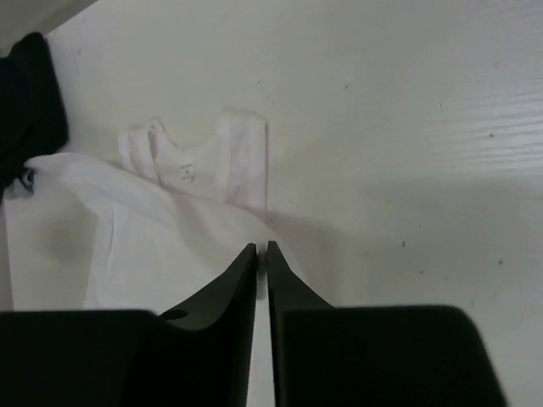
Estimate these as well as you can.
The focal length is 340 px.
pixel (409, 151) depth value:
20.7 centimetres
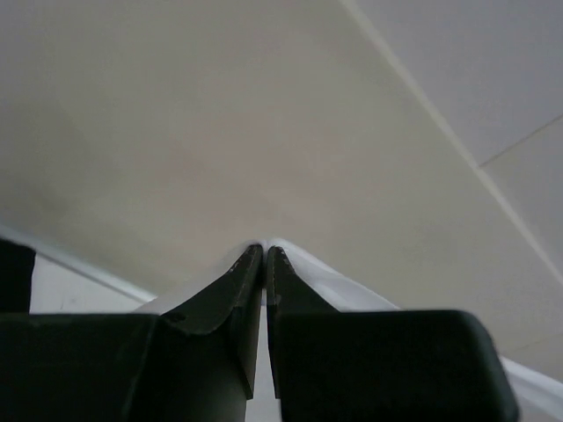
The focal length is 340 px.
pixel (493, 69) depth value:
38.7 centimetres
